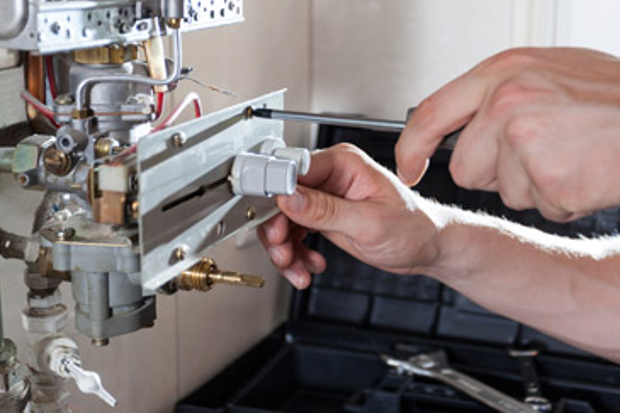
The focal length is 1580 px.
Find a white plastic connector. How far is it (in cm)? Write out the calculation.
Position in the image: (262, 175)
Edges: (231, 174), (298, 177)
Apparent size = sqrt((298 - 231)^2 + (177 - 174)^2) = 67 px
True size ≈ 3.5 cm
Distance = focal length * true size / apparent size = 1580 * 3.5 / 67 = 82.5 cm
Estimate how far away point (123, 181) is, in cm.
76.8
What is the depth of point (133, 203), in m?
0.775
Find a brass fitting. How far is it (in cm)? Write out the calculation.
Position in the image: (214, 277)
Edges: (179, 276), (264, 281)
Apparent size = sqrt((264 - 179)^2 + (281 - 276)^2) = 85 px
True size ≈ 4.5 cm
Distance = focal length * true size / apparent size = 1580 * 4.5 / 85 = 83.6 cm
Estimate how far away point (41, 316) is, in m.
0.926
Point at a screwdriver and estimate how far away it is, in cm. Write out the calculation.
Position in the image: (350, 123)
Edges: (253, 109), (459, 135)
Apparent size = sqrt((459 - 253)^2 + (135 - 109)^2) = 208 px
True size ≈ 11.0 cm
Distance = focal length * true size / apparent size = 1580 * 11.0 / 208 = 83.6 cm
